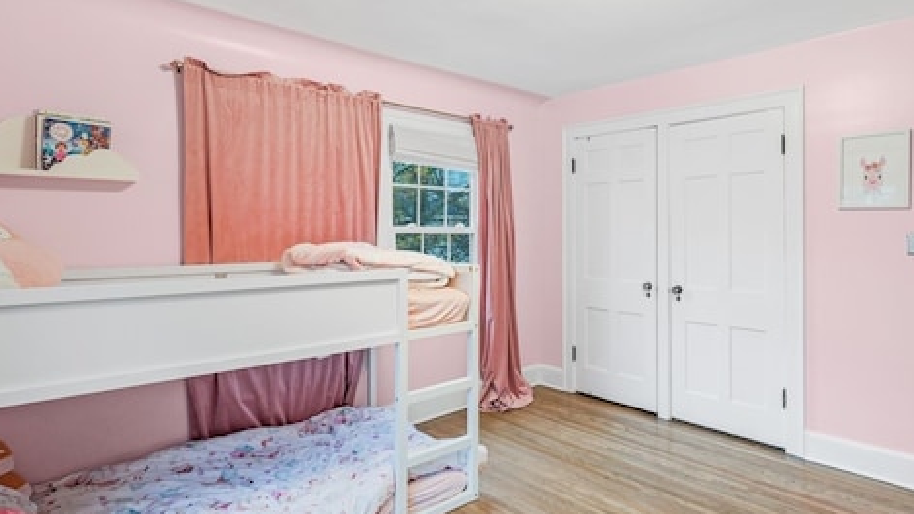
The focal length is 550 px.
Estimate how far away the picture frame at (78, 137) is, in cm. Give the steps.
Endpoints: (35, 141), (112, 141)
Real size ≈ 32.1 cm
Size in the image = 112 - 35 = 77 px
Depth = focal length × real size / size in the image = 550 × 32.1 / 77 = 229.3 cm
